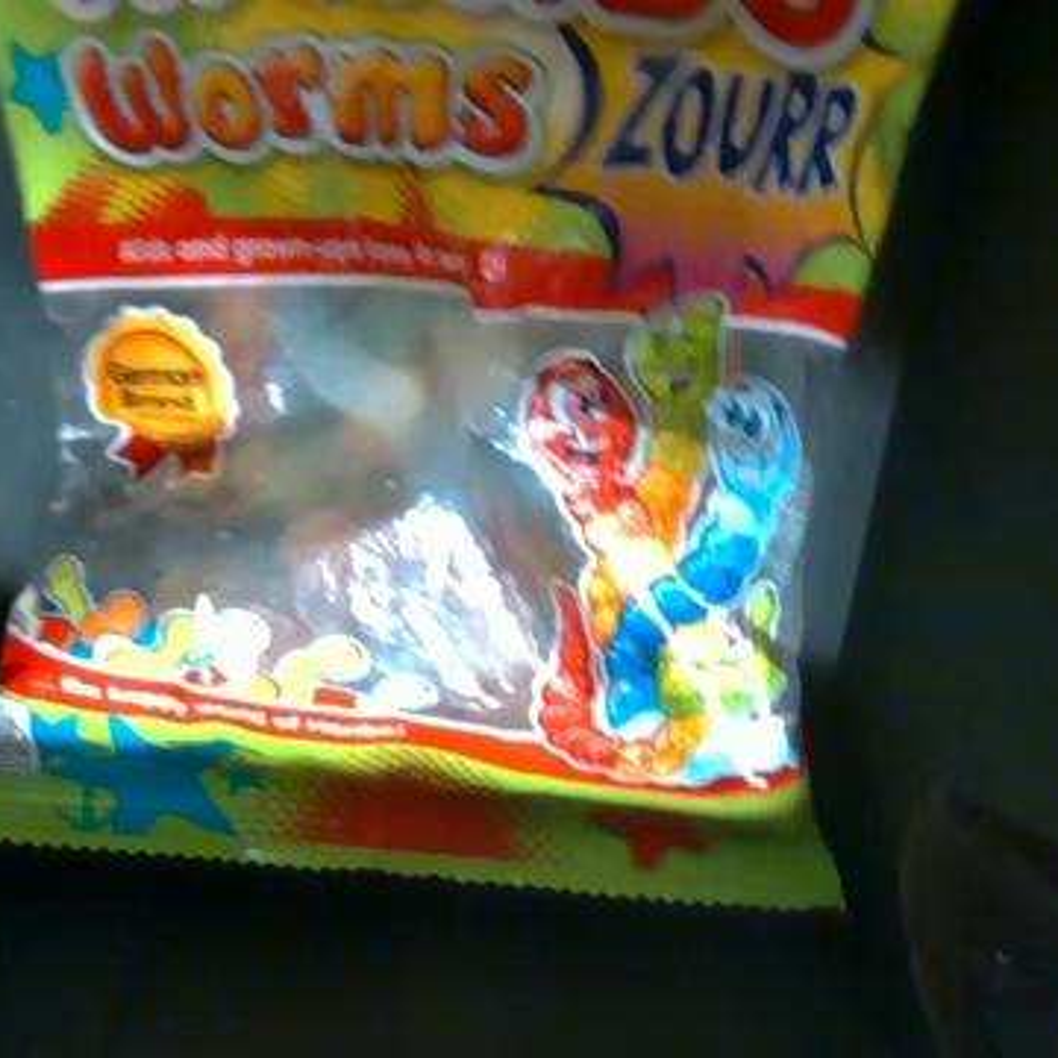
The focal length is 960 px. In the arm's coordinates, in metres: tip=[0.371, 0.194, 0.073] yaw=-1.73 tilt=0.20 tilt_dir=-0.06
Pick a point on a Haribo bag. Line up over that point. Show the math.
Haribo bag: at (454, 236)
Spot straight below the gripper: (438, 656)
Error right in the image: about 0.002 m
Error up in the image: about 0.064 m
Image right, in the arm's axes = (cos(yaw), sin(yaw)) = (cos(-1.73), sin(-1.73)) = (-0.159, -0.987)
Image up, in the arm's axes = (-sin(yaw), cos(yaw)) = (0.987, -0.159)
Move = error right * image right + error up * image up = 0.002 * (-0.159, -0.987) + 0.064 * (0.987, -0.159) = (0.063, -0.012) m
Goal = tip + move = (0.371, 0.194) + (0.063, -0.012) = (0.434, 0.182) m
Length of the move = sqrt(0.063^2 + (-0.012)^2) = 0.064 m
Already lined up (within 0.02 m)? 0.064 >= 0.02, so no
